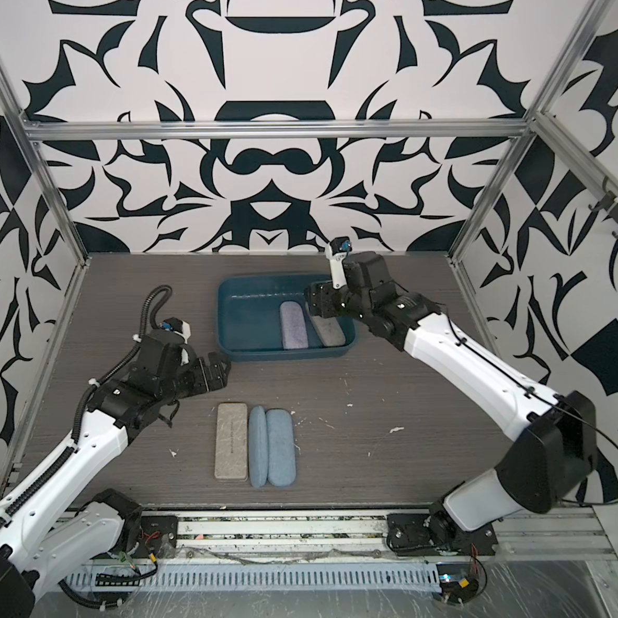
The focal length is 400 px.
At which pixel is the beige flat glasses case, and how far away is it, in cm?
(231, 441), 83.9 cm
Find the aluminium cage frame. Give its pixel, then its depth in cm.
(592, 174), 75.4 cm
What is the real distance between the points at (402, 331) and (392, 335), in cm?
2.3
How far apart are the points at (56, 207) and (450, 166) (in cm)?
107.4
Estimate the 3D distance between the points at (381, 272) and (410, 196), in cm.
62.0
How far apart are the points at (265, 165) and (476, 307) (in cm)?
74.5
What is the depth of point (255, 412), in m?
0.873
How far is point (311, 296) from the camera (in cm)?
74.9
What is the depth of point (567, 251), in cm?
85.1
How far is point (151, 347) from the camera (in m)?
0.592
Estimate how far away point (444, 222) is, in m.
1.202
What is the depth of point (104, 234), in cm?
121.6
